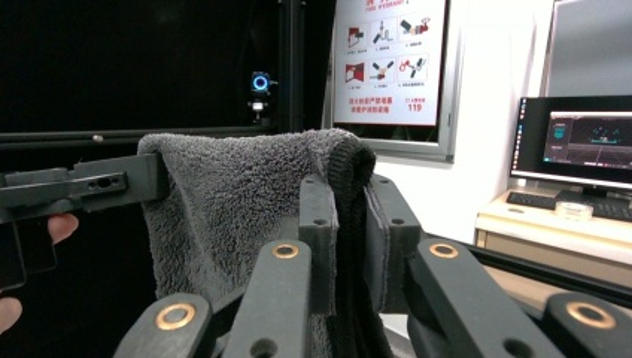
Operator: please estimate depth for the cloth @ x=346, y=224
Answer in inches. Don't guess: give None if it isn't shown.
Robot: roughly 3.7 in
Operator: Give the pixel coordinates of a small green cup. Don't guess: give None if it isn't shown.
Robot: None
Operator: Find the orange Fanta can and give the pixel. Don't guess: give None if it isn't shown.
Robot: None
